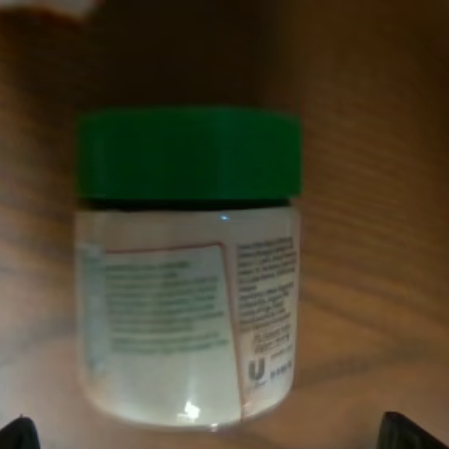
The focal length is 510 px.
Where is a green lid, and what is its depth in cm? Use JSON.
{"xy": [196, 153], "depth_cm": 11.7}
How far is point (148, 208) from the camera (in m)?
0.12
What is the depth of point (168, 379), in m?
0.12
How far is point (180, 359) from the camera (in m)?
0.12
